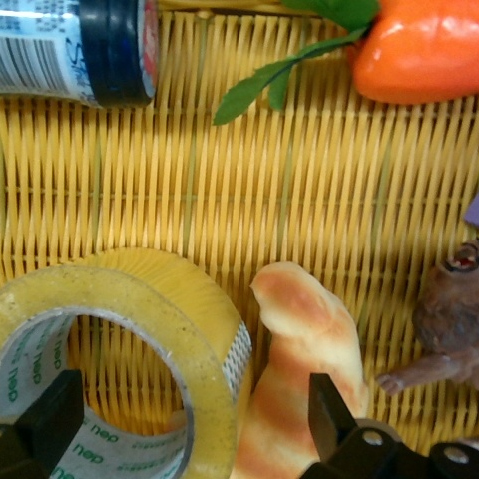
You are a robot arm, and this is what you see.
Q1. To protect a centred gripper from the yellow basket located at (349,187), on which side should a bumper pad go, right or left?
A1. right

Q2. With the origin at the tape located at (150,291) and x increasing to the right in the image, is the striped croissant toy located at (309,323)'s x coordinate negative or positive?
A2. positive

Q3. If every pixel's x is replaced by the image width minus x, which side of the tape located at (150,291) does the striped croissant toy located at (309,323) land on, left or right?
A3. left

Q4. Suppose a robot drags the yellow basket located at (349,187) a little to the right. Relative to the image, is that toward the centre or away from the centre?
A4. away from the centre

